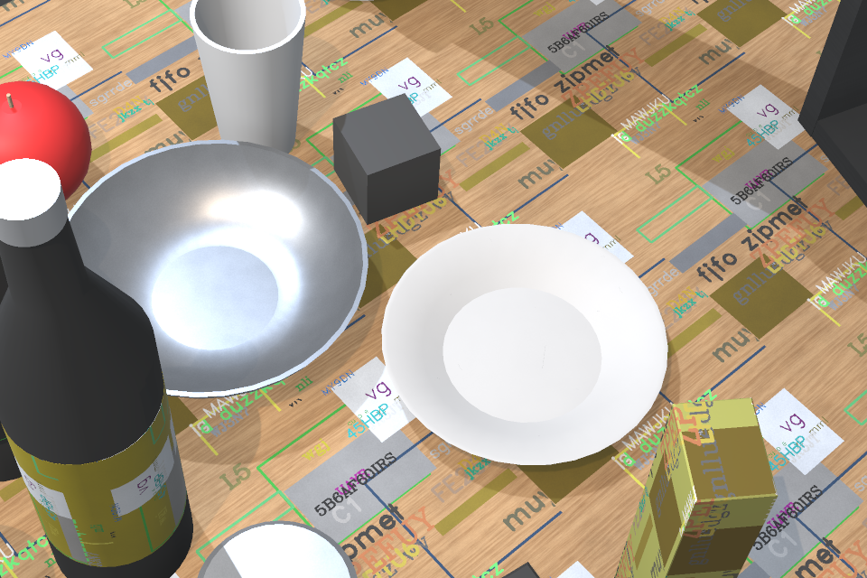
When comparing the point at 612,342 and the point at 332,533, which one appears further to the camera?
the point at 612,342

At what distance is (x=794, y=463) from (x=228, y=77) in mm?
399

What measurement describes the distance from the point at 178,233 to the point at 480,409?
220mm

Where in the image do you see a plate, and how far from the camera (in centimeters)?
(524,344), 89.8 centimeters

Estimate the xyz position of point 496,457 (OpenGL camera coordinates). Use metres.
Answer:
(0.035, -0.093, -0.835)

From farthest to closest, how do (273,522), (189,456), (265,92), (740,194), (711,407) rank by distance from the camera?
(740,194) → (265,92) → (189,456) → (273,522) → (711,407)

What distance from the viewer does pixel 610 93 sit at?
40.14 inches

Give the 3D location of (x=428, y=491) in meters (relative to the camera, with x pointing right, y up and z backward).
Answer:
(-0.003, -0.113, -0.844)

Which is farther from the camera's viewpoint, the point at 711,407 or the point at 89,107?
the point at 89,107

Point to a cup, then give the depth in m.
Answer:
(254,77), 0.891 m

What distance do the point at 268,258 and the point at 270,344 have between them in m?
0.063

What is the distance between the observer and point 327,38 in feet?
3.406

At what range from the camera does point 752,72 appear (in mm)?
1036

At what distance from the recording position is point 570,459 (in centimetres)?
83.6

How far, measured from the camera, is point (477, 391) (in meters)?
0.878

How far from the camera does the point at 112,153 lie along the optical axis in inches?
38.32

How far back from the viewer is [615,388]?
876mm

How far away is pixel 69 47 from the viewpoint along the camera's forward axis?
3.359 ft

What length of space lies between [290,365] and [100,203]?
159mm
